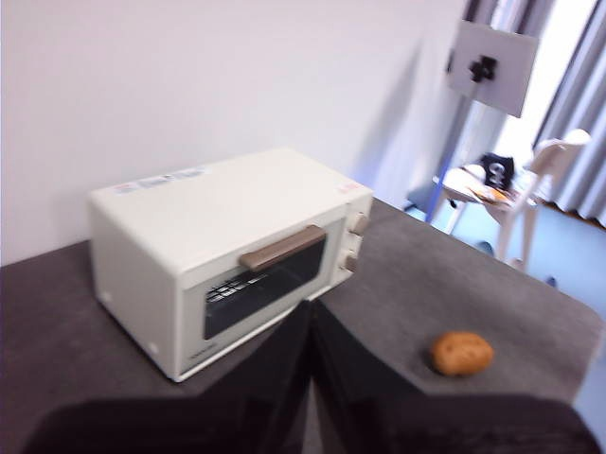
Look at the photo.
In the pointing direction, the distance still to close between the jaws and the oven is 35 cm.
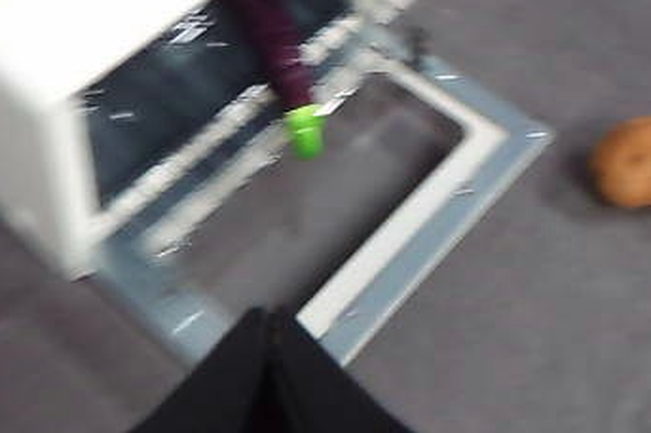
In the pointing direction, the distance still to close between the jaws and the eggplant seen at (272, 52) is 43 cm.
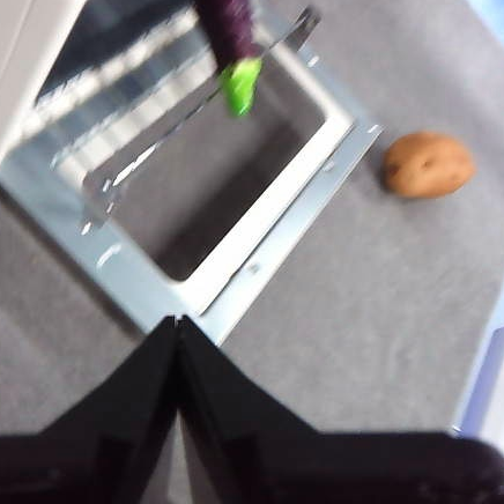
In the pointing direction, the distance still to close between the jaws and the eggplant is 24 cm.
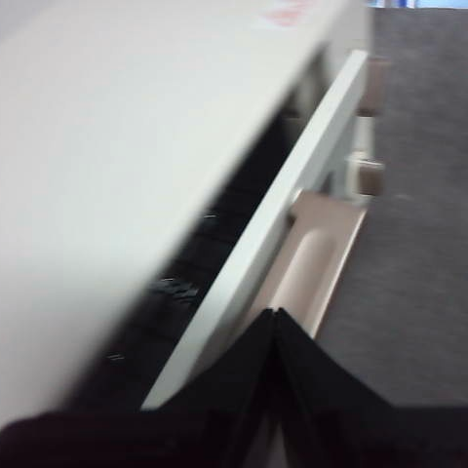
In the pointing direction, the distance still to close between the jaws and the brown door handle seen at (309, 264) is 3 cm.
